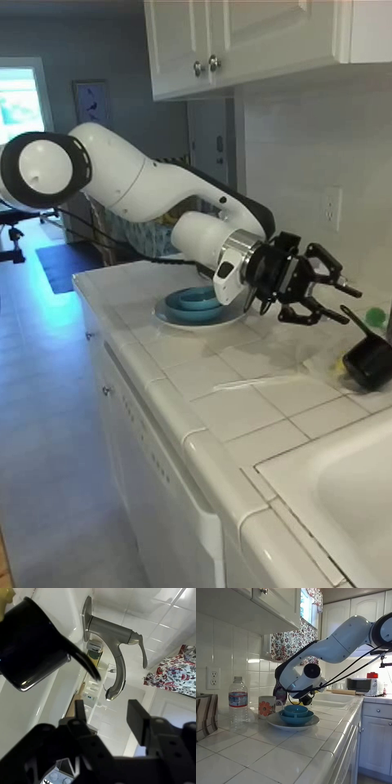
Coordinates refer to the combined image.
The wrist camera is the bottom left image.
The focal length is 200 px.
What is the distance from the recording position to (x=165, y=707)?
1.346 m

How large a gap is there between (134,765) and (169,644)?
2.458 feet

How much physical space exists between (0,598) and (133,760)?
0.506 feet

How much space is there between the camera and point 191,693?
986 mm

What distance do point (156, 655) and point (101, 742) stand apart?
0.865 metres

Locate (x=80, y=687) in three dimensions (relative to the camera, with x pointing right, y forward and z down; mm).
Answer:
(-103, 1133, 10)

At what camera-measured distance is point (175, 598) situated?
54.5 centimetres

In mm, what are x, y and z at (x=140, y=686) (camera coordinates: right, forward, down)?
(313, 1560, 1)

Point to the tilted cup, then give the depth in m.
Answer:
[25,645], 0.157 m

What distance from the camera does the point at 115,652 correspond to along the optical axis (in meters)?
0.713

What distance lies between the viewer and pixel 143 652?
0.711 m

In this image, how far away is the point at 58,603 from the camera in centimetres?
47.4

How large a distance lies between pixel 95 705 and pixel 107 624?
1.883 feet

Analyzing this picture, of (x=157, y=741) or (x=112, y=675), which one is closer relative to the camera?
(x=157, y=741)

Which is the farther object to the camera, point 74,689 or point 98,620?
point 74,689

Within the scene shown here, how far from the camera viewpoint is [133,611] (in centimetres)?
65.2

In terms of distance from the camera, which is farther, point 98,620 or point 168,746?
point 98,620

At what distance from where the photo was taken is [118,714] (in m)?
1.607
